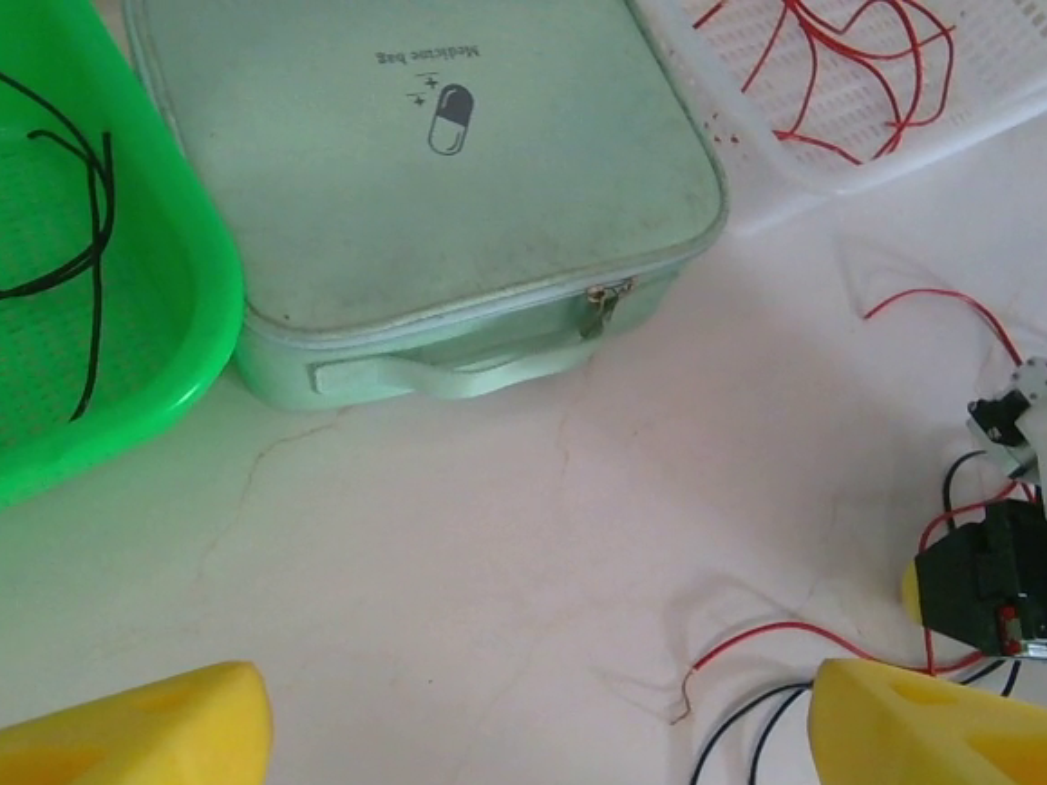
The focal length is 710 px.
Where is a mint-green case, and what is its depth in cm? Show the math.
Location: (463, 190)
Opposite edges: (217, 204), (724, 204)
Apparent span = 724 - 217 = 507 px
Real span ≈ 23.4 cm
Distance = focal length · real span / apparent span = 710 · 23.4 / 507 = 32.8 cm
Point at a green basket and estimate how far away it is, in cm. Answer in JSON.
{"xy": [22, 208], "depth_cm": 36.5}
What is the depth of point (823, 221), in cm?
48.2
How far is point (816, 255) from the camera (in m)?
0.471
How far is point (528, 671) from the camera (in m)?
0.348
